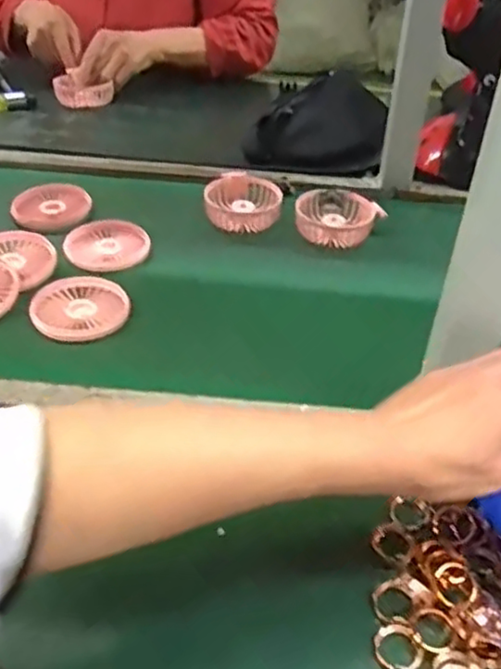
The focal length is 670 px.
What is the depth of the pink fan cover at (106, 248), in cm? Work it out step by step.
Edges: (62, 245), (151, 245)
Actual size ≈ 9.7 cm
Size in the image = 151 − 62 = 89 px
Depth = focal length × actual size / size in the image = 670 × 9.7 / 89 = 73.0 cm
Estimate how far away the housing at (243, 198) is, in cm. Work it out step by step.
Edges: (203, 201), (282, 201)
Actual size ≈ 9.6 cm
Size in the image = 282 − 203 = 79 px
Depth = focal length × actual size / size in the image = 670 × 9.6 / 79 = 81.4 cm
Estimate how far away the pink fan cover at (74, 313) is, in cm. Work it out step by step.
Edges: (28, 309), (131, 309)
Actual size ≈ 10.0 cm
Size in the image = 131 − 28 = 103 px
Depth = focal length × actual size / size in the image = 670 × 10.0 / 103 = 65.0 cm
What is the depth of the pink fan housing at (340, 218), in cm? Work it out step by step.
Edges: (294, 215), (387, 215)
Actual size ≈ 11.0 cm
Size in the image = 387 − 294 = 93 px
Depth = focal length × actual size / size in the image = 670 × 11.0 / 93 = 79.2 cm
